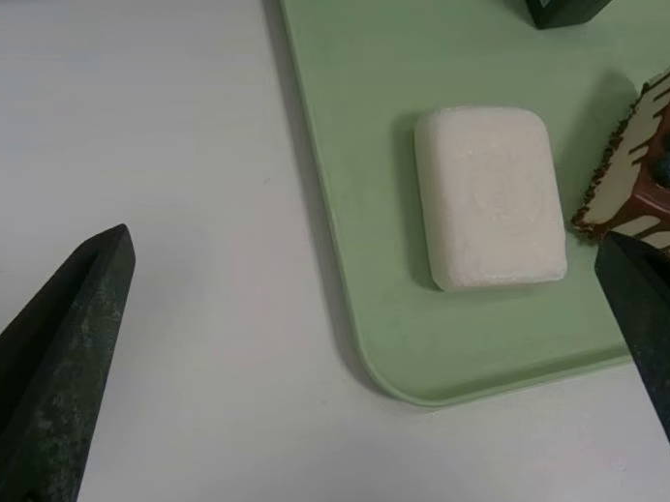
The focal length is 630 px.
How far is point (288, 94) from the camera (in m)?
0.305
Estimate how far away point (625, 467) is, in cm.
29.4
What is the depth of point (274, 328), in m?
0.279
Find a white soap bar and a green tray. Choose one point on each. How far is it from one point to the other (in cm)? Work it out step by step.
White soap bar: pixel (495, 227), depth ≈ 27.7 cm
Green tray: pixel (417, 39), depth ≈ 32.3 cm
Offset in the image plane ≈ 10.4 cm
Depth offset = 32.3 - 27.7 = 4.6 cm
Total distance = √(offset in the image plane² + depth offset²) = √(10.4² + 4.6²) = 11.4 cm
